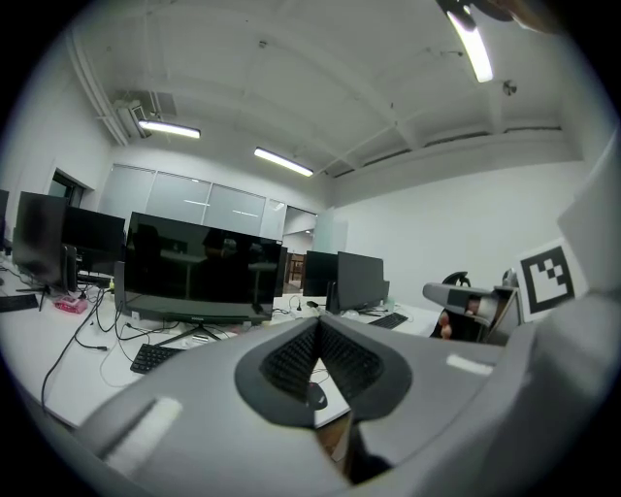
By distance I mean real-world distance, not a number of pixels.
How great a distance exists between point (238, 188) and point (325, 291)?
2.726 metres

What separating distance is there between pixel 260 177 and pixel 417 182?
122.06 inches

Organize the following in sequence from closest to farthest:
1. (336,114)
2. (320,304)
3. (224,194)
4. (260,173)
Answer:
(320,304), (336,114), (224,194), (260,173)

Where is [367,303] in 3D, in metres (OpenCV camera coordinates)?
(0.411, 0.428, 1.021)

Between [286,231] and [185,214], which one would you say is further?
[286,231]

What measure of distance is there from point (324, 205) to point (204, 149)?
315.6cm

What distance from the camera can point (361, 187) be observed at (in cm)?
311.6

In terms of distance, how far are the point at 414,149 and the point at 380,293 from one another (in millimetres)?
2692

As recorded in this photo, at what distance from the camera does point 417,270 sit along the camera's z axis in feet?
6.160

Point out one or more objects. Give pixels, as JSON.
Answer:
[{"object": "mouse", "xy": [315, 395]}]

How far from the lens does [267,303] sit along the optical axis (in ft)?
1.972

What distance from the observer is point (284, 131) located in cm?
250.8

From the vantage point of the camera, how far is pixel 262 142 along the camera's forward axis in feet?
9.451

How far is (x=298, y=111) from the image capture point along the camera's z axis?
1999mm

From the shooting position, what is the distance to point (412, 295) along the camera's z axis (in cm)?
186.9

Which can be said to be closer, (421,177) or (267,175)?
(421,177)

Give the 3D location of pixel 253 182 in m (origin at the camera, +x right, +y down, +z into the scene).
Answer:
(-1.270, -1.398, 2.872)

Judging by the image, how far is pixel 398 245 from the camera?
2.198 metres
